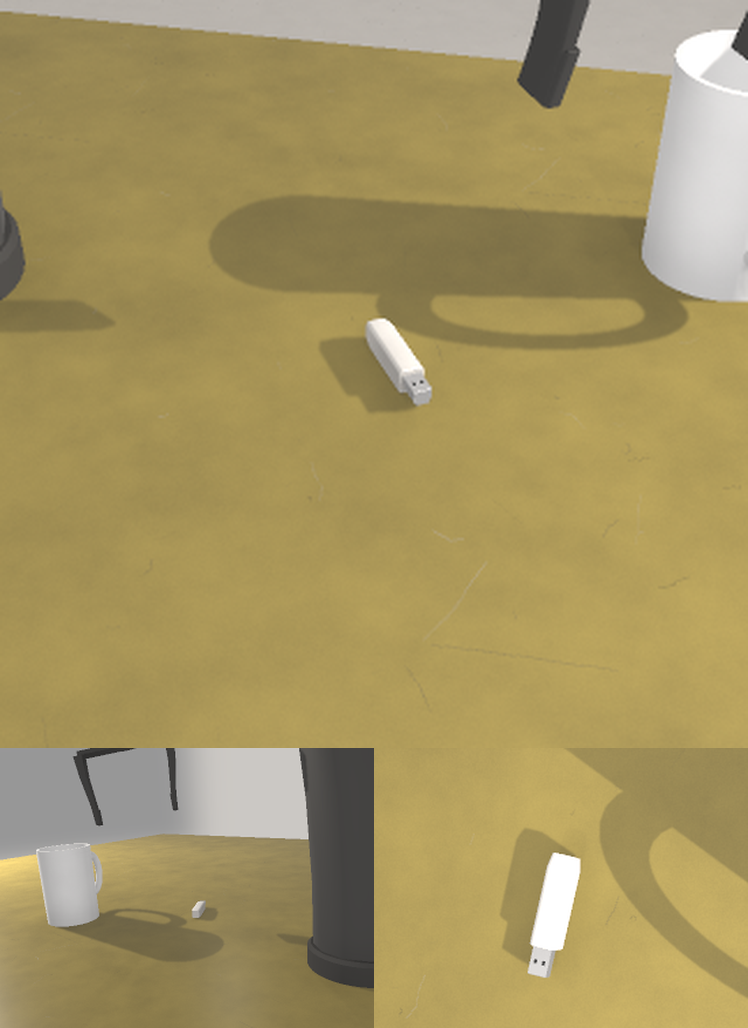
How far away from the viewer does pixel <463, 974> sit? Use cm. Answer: 26.9 cm
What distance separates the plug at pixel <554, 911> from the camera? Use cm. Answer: 24.2 cm
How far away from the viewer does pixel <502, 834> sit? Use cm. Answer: 26.5 cm
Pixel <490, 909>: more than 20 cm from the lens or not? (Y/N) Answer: Y
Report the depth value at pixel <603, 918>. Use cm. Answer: 24.7 cm
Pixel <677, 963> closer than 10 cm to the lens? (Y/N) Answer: N
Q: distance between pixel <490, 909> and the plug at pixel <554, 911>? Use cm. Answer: 3.6 cm
